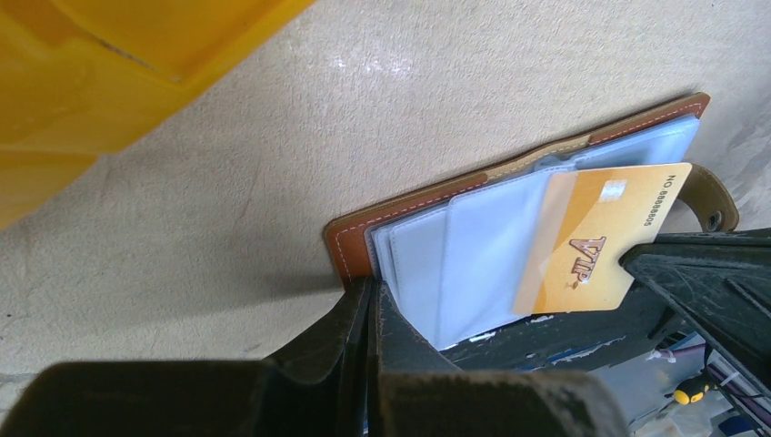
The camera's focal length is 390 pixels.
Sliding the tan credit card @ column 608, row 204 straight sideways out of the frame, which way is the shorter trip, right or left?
right
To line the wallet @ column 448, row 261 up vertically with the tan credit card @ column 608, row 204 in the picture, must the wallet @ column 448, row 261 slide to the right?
yes
